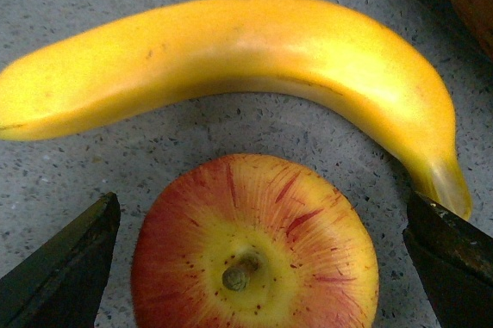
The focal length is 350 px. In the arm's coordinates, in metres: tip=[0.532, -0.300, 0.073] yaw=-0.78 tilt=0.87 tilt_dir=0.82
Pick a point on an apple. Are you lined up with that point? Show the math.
Apple: pixel (255, 250)
Going straight down, the gripper lands at: (256, 198)
Gap right in the picture ≈ -0.001 m
Gap up in the picture ≈ -0.014 m
Picture right, in the arm's axes = (cos(yaw), sin(yaw)) = (cos(-0.78), sin(-0.78)) = (0.711, -0.703)
Picture up, in the arm's axes = (-sin(yaw), cos(yaw)) = (0.703, 0.711)
Move = gap right × picture right + gap up × picture up = -0.001 × (0.711, -0.703) + (-0.014) × (0.703, 0.711) = (-0.011, -0.009) m
Goal = tip + move = (0.532, -0.300) + (-0.011, -0.009) = (0.521, -0.309) m
Distance to move = √((-0.011)² + (-0.009)²) = 0.014 m
Lined up (within 0.02 m)? 0.014 < 0.02, so yes
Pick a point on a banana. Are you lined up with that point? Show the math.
Banana: pixel (235, 60)
Going straight down, the gripper lands at: (256, 198)
Gap right in the picture ≈ -0.006 m
Gap up in the picture ≈ 0.050 m
Picture right, in the arm's axes = (cos(yaw), sin(yaw)) = (cos(-0.78), sin(-0.78)) = (0.711, -0.703)
Picture up, in the arm's axes = (-sin(yaw), cos(yaw)) = (0.703, 0.711)
Move = gap right × picture right + gap up × picture up = -0.006 × (0.711, -0.703) + 0.050 × (0.703, 0.711) = (0.031, 0.040) m
Goal = tip + move = (0.532, -0.300) + (0.031, 0.040) = (0.563, -0.260) m
Distance to move = √(0.031² + 0.040²) = 0.051 m
Lined up (within 0.02 m)? 0.051 ≥ 0.02, so no
